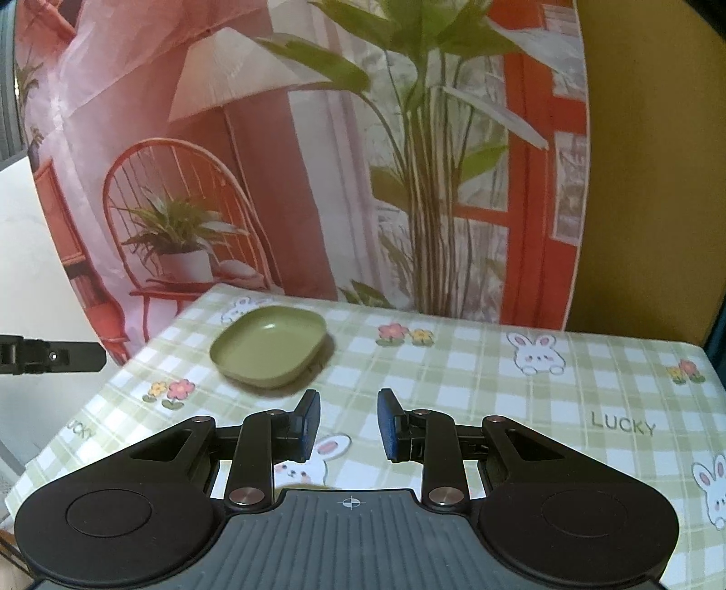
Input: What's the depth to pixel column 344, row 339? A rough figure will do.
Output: ~19 inches
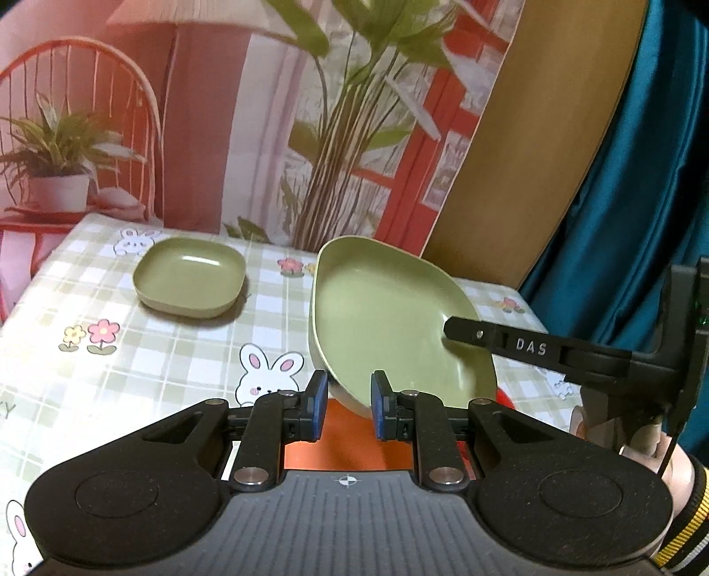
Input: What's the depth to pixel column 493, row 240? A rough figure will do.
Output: ~27 inches
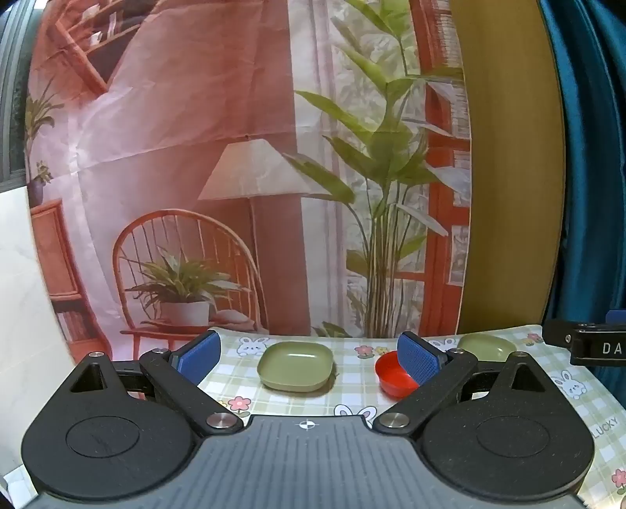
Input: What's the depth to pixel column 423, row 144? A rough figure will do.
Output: ~22 inches
